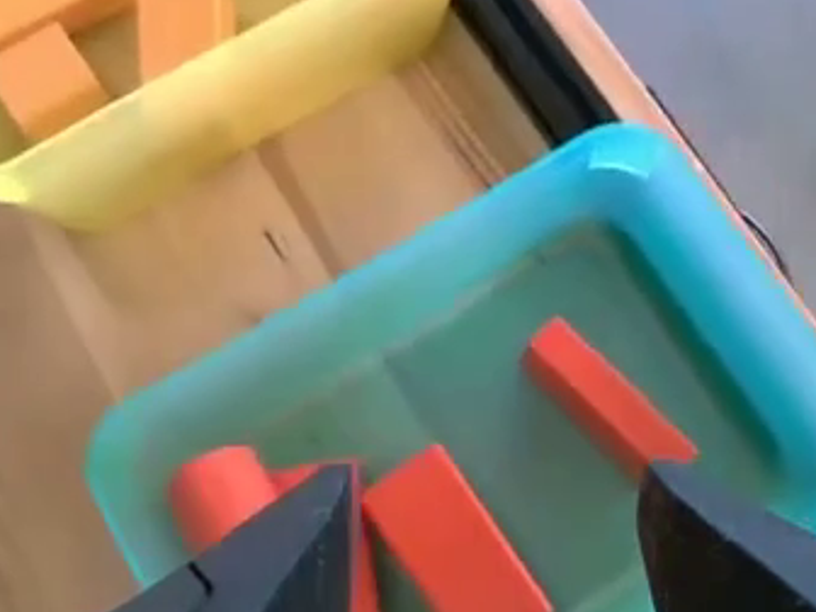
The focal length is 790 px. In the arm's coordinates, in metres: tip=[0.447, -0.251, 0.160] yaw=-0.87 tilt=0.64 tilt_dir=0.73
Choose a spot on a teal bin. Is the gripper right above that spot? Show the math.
Teal bin: pixel (744, 358)
Going straight down, the gripper lands at: (476, 544)
Error right in the image: about 0.086 m
Error up in the image: about 0.058 m
Image right, in the arm's axes = (cos(yaw), sin(yaw)) = (cos(-0.87), sin(-0.87)) = (0.645, -0.764)
Image up, in the arm's axes = (-sin(yaw), cos(yaw)) = (0.764, 0.645)
Move = error right * image right + error up * image up = 0.086 * (0.645, -0.764) + 0.058 * (0.764, 0.645) = (0.100, -0.028) m
Target = tip + move = (0.447, -0.251) + (0.100, -0.028) = (0.547, -0.279) m
Distance to move = sqrt(0.100^2 + (-0.028)^2) = 0.104 m
Lined up (within 0.02 m)? 0.104 >= 0.02, so no
